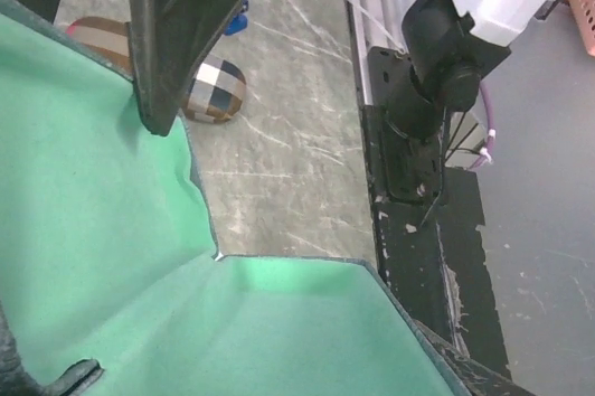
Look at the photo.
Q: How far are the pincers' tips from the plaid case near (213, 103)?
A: ~333 millimeters
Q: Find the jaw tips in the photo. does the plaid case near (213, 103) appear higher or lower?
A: higher
